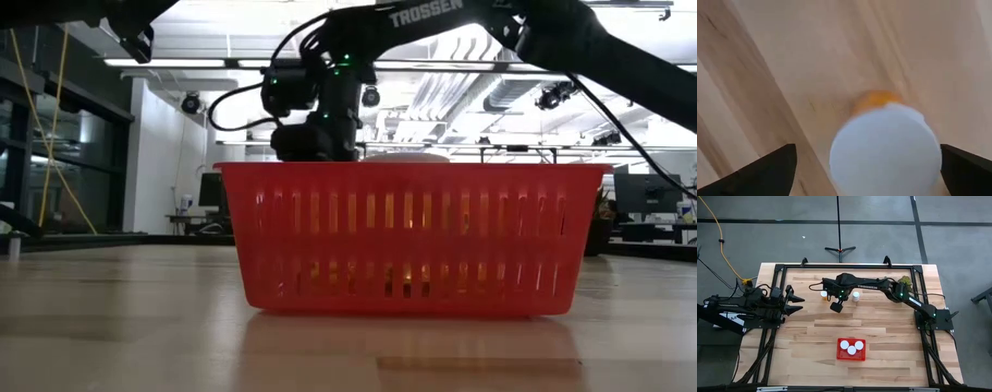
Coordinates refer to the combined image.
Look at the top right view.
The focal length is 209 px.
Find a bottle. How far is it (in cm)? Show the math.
Pixel: (886, 154)
Edges: (842, 128), (934, 183)
Apparent span = sqrt((934 - 842)^2 + (183 - 128)^2) = 107 px
Physical span: about 4.3 cm
Distance = focal length * physical span / apparent span = 209 * 4.3 / 107 = 8.4 cm
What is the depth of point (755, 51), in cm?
14.3
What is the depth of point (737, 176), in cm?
7.0
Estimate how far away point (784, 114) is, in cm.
15.3
